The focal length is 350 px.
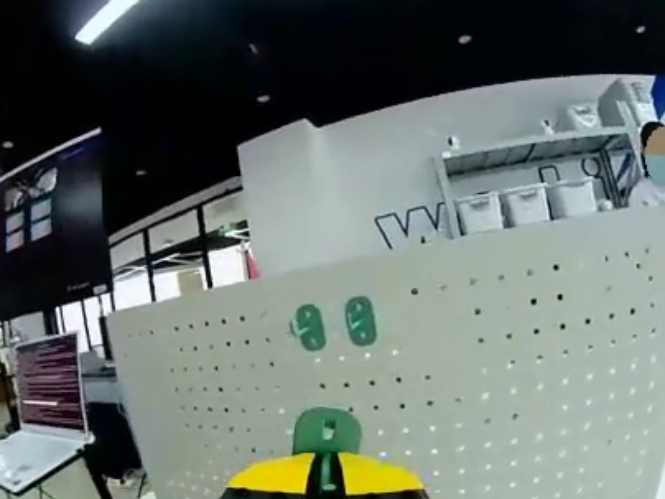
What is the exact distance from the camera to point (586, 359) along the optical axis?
0.239 m

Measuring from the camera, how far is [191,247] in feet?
13.446

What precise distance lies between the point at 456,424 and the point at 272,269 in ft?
8.983

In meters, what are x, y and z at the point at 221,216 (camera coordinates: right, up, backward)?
(-1.304, 0.409, -3.970)

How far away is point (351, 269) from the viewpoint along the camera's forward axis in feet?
1.037

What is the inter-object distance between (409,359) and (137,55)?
2.438 meters

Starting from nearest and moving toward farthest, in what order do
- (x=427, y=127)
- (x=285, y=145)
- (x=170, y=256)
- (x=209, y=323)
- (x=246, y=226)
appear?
(x=209, y=323) → (x=427, y=127) → (x=285, y=145) → (x=246, y=226) → (x=170, y=256)

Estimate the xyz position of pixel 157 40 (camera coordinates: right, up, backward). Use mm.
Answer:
(-1072, 1367, -1714)

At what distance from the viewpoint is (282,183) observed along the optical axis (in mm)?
2981

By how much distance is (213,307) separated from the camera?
1.207ft

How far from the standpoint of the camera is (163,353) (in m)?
0.396

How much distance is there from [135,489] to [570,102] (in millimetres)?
4517

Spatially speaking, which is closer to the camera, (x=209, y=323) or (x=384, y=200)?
(x=209, y=323)

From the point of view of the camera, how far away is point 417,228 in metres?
2.758

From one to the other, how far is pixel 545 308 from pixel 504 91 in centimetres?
300.8

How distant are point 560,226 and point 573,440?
0.658 ft

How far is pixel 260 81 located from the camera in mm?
2412

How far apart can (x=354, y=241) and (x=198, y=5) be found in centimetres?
213.9

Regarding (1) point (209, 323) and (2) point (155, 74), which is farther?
(2) point (155, 74)

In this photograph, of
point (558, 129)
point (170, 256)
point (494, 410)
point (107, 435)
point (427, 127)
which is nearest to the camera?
point (494, 410)

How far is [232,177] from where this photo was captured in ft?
12.662

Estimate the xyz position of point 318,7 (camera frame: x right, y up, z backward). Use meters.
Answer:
(-0.069, 1.524, -1.794)

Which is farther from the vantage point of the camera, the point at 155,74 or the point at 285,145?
the point at 285,145
